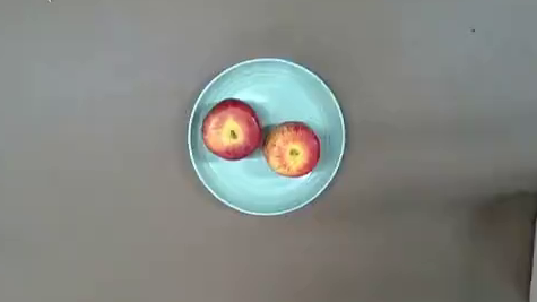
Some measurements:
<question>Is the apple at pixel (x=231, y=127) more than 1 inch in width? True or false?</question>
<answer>True.</answer>
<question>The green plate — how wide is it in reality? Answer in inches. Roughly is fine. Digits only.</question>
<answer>8</answer>
